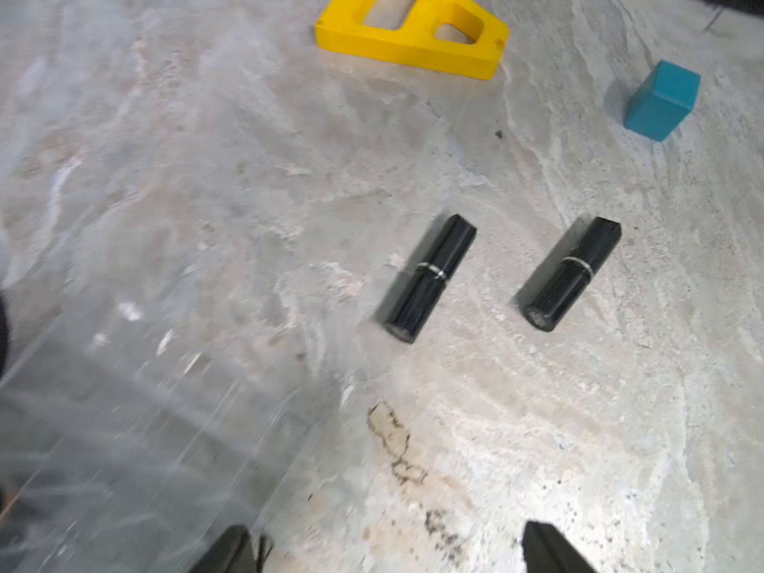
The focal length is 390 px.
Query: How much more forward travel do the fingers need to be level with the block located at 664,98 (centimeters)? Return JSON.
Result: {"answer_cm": 22.8}
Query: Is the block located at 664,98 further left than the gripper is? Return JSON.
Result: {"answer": false}
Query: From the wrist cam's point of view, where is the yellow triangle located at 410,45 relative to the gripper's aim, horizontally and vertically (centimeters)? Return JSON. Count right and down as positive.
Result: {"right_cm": 1.5, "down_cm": -12.7}
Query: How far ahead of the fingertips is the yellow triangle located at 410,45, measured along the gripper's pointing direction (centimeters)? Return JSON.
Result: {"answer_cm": 26.4}
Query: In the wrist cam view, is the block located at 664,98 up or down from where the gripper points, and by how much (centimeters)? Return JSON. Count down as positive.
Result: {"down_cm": -9.6}
